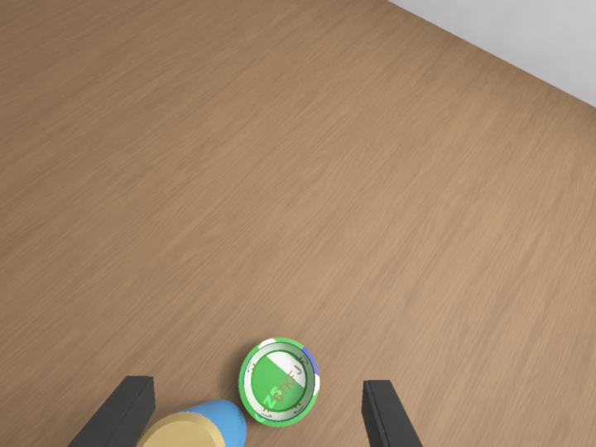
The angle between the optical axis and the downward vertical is 25 deg.
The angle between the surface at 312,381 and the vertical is 17 deg.
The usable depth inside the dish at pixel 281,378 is 2.4 cm.
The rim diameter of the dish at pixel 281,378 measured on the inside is 6.4 cm.
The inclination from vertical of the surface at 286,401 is 90 deg.
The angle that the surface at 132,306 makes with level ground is 0 deg.
